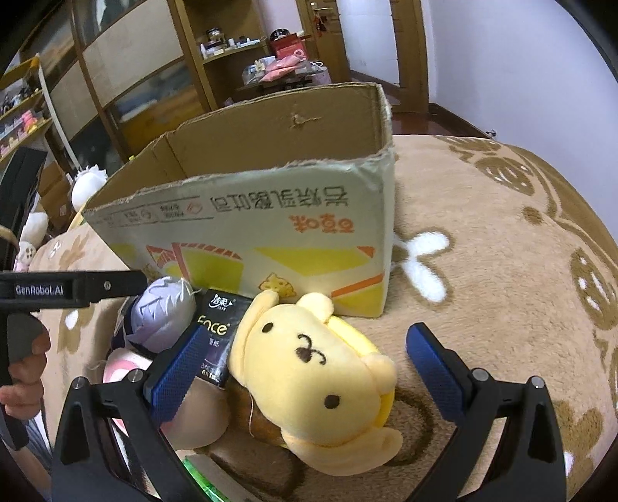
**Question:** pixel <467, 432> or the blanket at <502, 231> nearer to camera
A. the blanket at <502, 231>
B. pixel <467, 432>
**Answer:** B

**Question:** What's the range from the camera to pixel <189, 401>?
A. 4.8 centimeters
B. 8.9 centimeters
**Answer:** B

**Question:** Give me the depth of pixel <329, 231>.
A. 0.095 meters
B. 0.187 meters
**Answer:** A

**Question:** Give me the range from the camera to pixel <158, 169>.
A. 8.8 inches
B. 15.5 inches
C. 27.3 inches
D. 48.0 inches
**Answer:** A

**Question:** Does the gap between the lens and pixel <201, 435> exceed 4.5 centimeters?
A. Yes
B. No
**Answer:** A

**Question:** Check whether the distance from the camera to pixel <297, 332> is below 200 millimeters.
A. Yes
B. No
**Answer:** A

